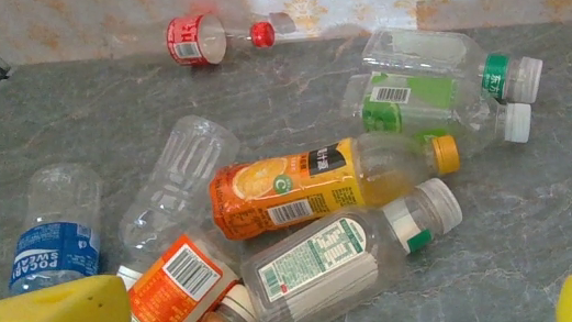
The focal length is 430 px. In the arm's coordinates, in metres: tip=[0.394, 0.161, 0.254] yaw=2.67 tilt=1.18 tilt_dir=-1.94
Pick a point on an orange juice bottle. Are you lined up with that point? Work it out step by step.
Orange juice bottle: pixel (315, 187)
Going straight down, the gripper lands: below the image
Error right in the image: about -0.067 m
Error up in the image: about 0.156 m
Image right, in the arm's axes = (cos(yaw), sin(yaw)) = (cos(2.67), sin(2.67)) = (-0.891, 0.454)
Image up, in the arm's axes = (-sin(yaw), cos(yaw)) = (-0.454, -0.891)
Move = error right * image right + error up * image up = -0.067 * (-0.891, 0.454) + 0.156 * (-0.454, -0.891) = (-0.011, -0.169) m
Target = tip + move = (0.394, 0.161) + (-0.011, -0.169) = (0.383, -0.008) m
Length of the move = sqrt((-0.011)^2 + (-0.169)^2) = 0.169 m
Lined up (within 0.02 m)? 0.169 >= 0.02, so no
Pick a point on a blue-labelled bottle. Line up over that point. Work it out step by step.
Blue-labelled bottle: pixel (52, 242)
Going straight down, the gripper lands: below the image
Error right in the image: about -0.294 m
Error up in the image: about 0.132 m
Image right, in the arm's axes = (cos(yaw), sin(yaw)) = (cos(2.67), sin(2.67)) = (-0.891, 0.454)
Image up, in the arm's axes = (-sin(yaw), cos(yaw)) = (-0.454, -0.891)
Move = error right * image right + error up * image up = -0.294 * (-0.891, 0.454) + 0.132 * (-0.454, -0.891) = (0.202, -0.251) m
Target = tip + move = (0.394, 0.161) + (0.202, -0.251) = (0.596, -0.090) m
Length of the move = sqrt(0.202^2 + (-0.251)^2) = 0.322 m
Already lined up (within 0.02 m)? 0.322 >= 0.02, so no
